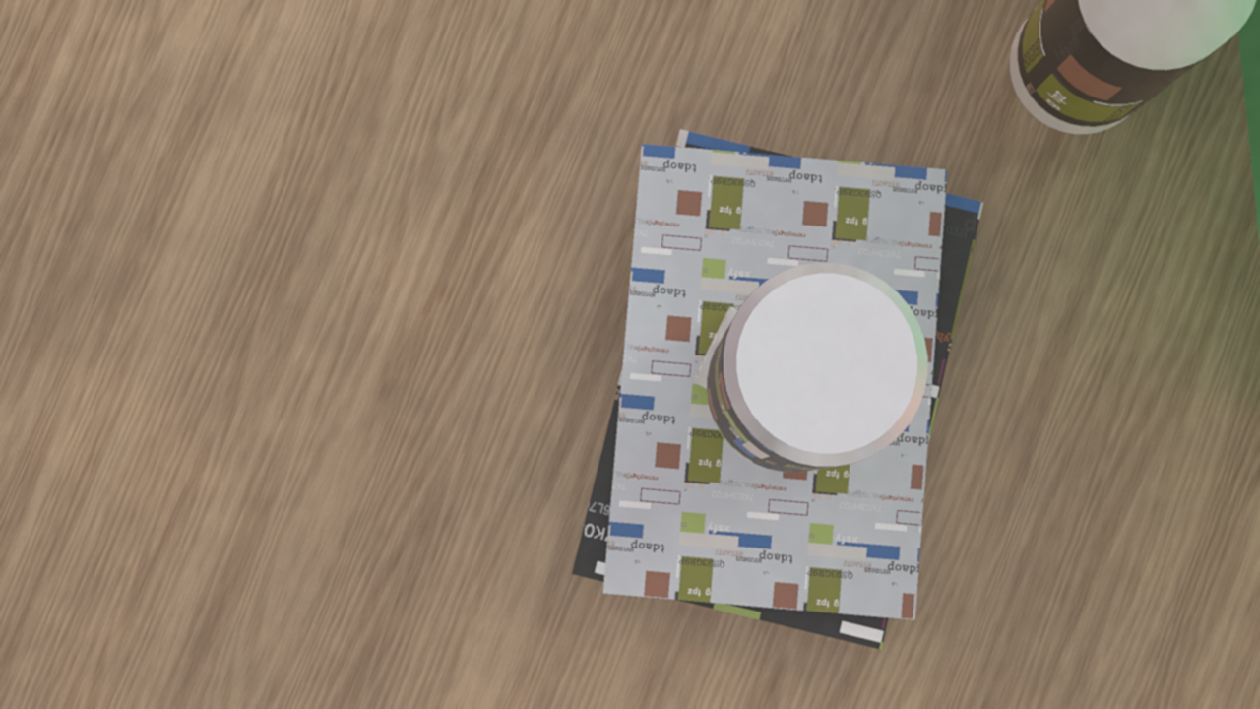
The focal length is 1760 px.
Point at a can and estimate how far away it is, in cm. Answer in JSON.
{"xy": [817, 369], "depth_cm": 56.2}
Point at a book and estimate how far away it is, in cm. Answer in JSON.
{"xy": [667, 431], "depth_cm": 71.3}
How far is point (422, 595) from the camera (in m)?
0.740
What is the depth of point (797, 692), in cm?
73.7
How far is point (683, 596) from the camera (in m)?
0.707
